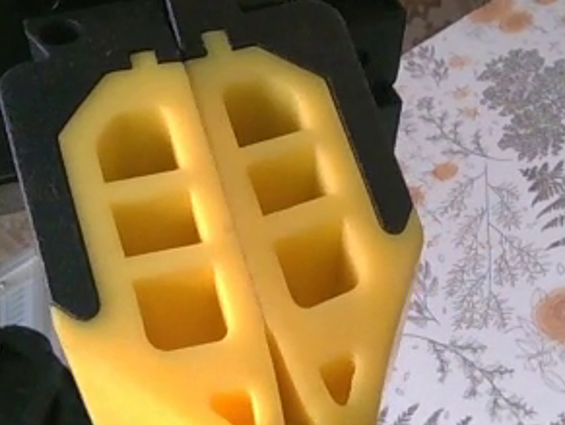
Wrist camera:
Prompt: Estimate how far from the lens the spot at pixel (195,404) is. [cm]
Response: 9.5 centimetres from the camera.

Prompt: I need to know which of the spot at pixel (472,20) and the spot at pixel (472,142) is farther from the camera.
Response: The spot at pixel (472,20) is more distant.

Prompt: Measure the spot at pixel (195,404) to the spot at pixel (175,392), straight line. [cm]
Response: approx 0.3 centimetres

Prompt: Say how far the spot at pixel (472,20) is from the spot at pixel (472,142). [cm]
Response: Just about 17.4 centimetres.

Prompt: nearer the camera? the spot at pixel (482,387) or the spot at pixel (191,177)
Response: Looks like the spot at pixel (191,177).

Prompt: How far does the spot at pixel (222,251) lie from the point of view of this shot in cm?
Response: Roughly 10.2 centimetres from the viewpoint.

